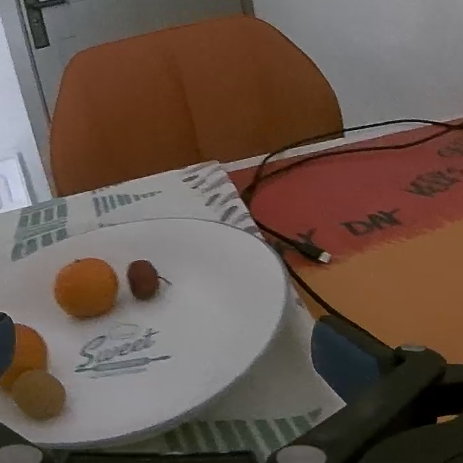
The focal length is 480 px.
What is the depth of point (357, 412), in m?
0.07
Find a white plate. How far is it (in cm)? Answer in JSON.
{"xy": [138, 369], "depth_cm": 25.9}
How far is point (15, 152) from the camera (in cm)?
172.8
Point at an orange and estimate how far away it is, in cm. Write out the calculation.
Position in the image: (87, 284)
Edge pixels: (54, 293), (118, 283)
Apparent span = sqrt((118 - 54)^2 + (293 - 283)^2) = 65 px
Real span ≈ 4.3 cm
Distance = focal length * real span / apparent span = 480 * 4.3 / 65 = 31.8 cm
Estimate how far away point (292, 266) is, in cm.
33.9
